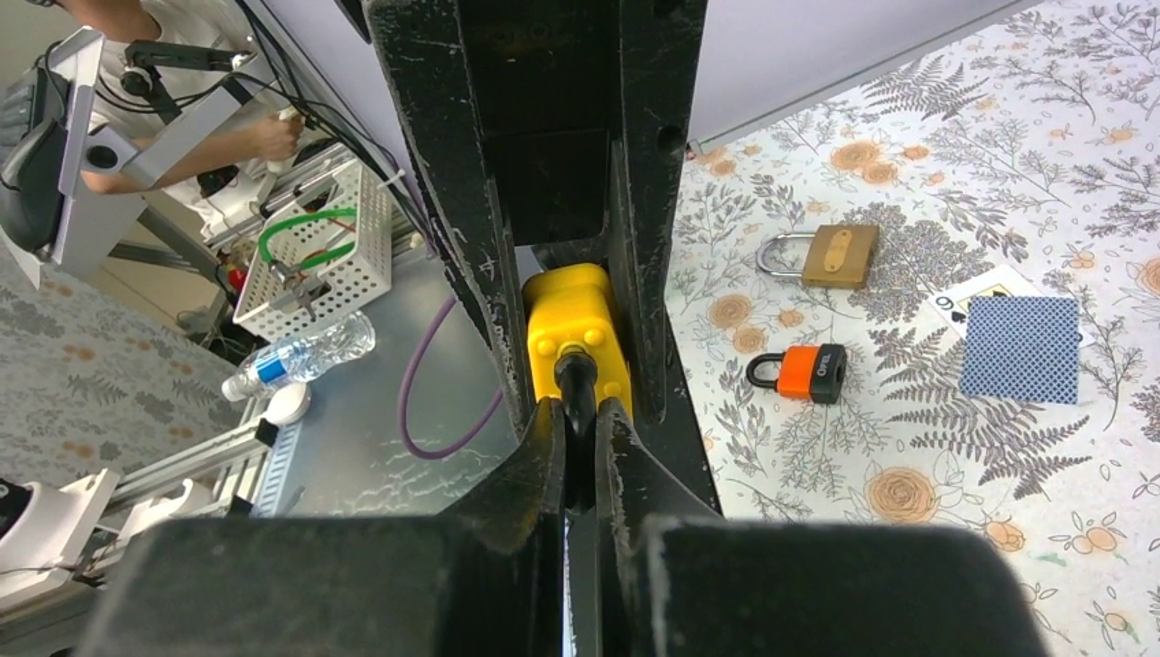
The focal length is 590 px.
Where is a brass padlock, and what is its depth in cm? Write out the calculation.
Location: (843, 245)
Endpoints: (757, 256), (872, 256)
Size in pixels = 872 - 757 = 115 px
Physical size ≈ 10.4 cm
Depth = focal length × physical size / size in pixels = 590 × 10.4 / 115 = 53.4 cm
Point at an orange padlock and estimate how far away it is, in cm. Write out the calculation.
Location: (811, 375)
Endpoints: (746, 373), (844, 373)
Size in pixels = 844 - 746 = 98 px
Physical size ≈ 7.4 cm
Depth = focal length × physical size / size in pixels = 590 × 7.4 / 98 = 44.6 cm
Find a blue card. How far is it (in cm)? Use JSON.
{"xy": [1021, 363], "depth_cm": 39.5}
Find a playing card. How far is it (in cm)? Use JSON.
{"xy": [996, 284], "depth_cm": 43.9}
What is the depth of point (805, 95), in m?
0.778
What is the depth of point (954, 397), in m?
0.402
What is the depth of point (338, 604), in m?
0.031
